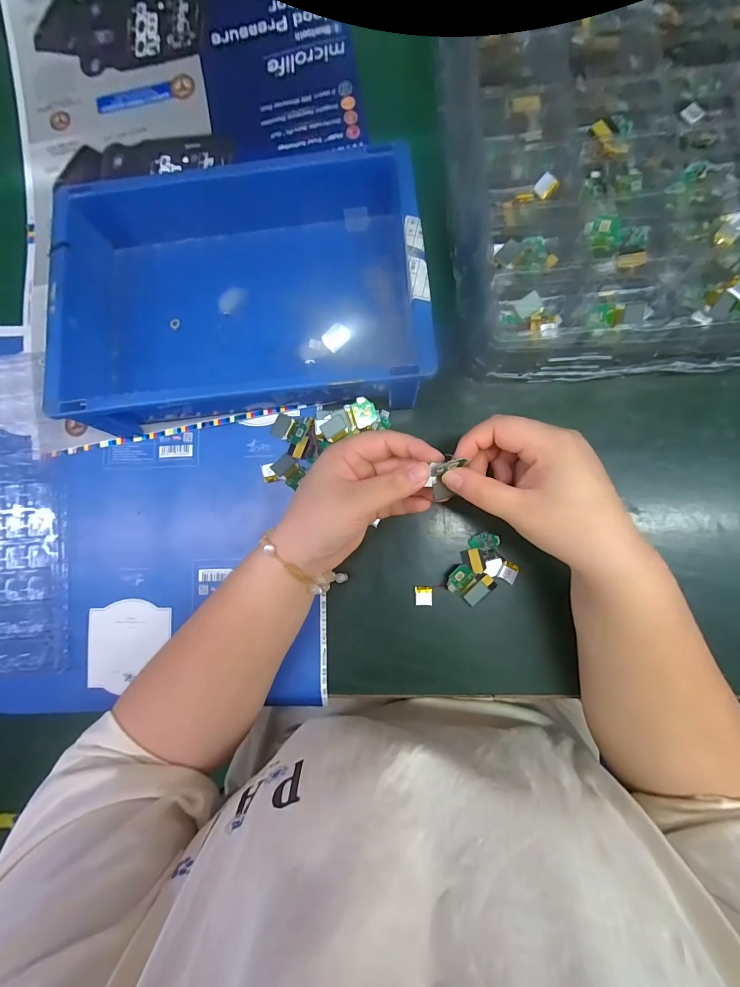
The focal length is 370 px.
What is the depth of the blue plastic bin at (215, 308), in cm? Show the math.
Opposite edges: (46, 313), (429, 276)
Actual span ≈ 33.9 cm
Apparent span = sqrt((429 - 46)^2 + (313 - 276)^2) = 385 px
Depth = focal length * actual span / apparent span = 370 * 33.9 / 385 = 32.6 cm
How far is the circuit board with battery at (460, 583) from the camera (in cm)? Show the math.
Opposite edges: (414, 587), (493, 589)
Actual span ≈ 6.8 cm
Apparent span = sqrt((493 - 414)^2 + (589 - 587)^2) = 79 px
Depth = focal length * actual span / apparent span = 370 * 6.8 / 79 = 31.8 cm
